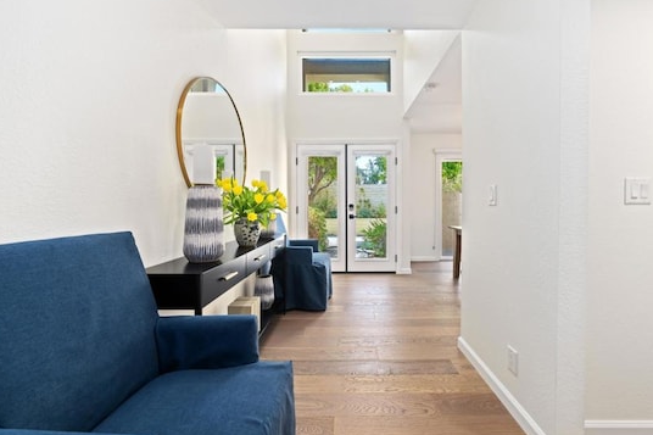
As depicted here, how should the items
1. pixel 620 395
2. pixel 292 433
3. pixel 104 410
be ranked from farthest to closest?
1. pixel 620 395
2. pixel 292 433
3. pixel 104 410

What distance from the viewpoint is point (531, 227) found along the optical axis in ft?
5.59

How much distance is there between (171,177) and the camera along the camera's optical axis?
7.08 ft

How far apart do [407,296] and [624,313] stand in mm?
2808

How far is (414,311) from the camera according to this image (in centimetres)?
382

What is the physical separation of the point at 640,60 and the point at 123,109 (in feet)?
7.94

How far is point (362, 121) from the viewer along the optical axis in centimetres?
597

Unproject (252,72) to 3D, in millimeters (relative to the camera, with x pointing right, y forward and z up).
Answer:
(-764, 3851, 1520)

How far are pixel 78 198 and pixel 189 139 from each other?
974mm

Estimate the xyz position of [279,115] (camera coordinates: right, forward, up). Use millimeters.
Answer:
(-671, 5328, 1488)

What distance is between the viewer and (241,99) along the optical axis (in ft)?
11.4

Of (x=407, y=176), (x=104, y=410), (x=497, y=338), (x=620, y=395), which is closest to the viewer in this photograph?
(x=104, y=410)

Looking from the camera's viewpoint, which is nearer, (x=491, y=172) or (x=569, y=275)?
(x=569, y=275)

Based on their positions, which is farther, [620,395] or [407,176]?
[407,176]

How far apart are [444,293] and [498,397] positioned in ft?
8.46

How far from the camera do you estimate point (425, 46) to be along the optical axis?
4.20m

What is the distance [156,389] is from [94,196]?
2.62 ft

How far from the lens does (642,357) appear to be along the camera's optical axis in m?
1.69

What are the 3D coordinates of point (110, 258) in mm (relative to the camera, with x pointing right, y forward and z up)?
(-760, 1335, -145)

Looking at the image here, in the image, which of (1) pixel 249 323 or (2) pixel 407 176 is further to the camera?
(2) pixel 407 176

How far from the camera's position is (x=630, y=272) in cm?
169

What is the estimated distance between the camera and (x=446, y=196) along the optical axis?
717 cm

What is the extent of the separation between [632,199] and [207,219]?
212cm
